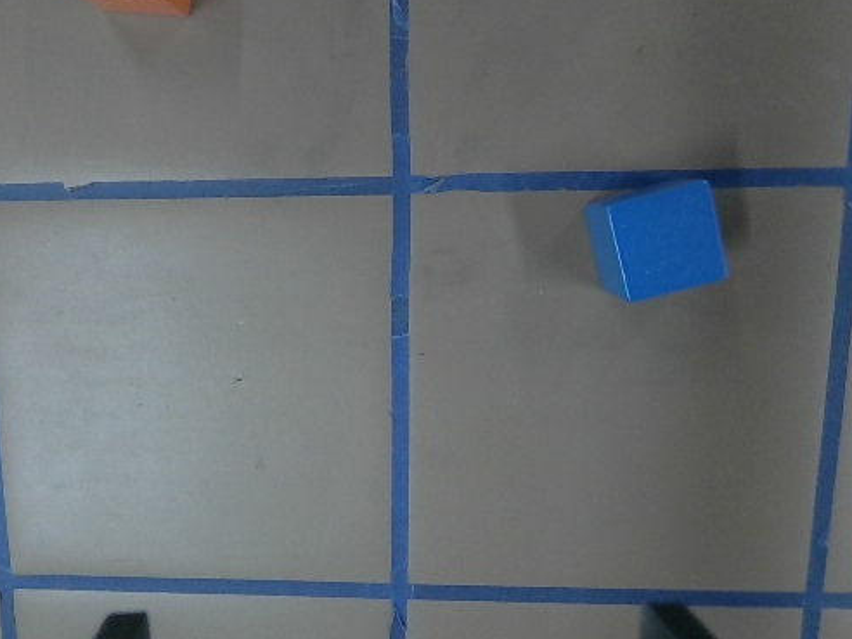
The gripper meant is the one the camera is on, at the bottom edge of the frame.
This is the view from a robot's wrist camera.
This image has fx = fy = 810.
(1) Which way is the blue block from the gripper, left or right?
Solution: Right.
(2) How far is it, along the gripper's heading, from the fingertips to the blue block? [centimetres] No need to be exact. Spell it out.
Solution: Twenty-four centimetres.
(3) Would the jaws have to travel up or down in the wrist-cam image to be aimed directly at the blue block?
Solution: Up.
